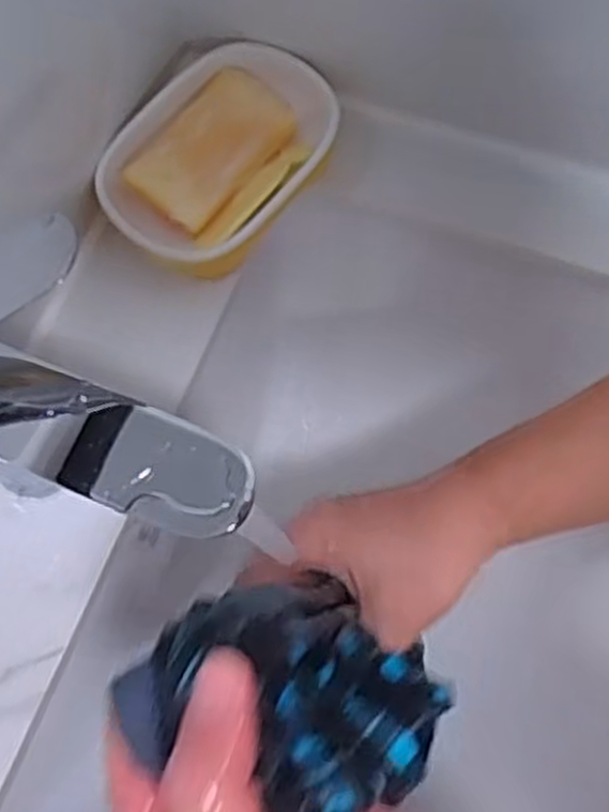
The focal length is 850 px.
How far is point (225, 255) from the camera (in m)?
0.475
